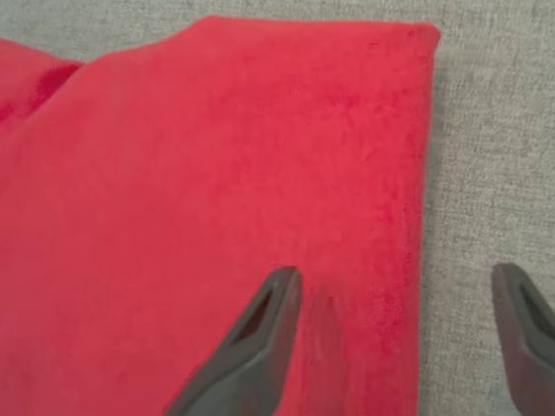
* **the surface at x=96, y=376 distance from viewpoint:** 14.9 centimetres
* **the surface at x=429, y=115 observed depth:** 12.9 centimetres
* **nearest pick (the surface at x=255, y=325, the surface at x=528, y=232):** the surface at x=255, y=325
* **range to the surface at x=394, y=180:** 12.6 centimetres
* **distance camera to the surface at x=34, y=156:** 17.3 centimetres
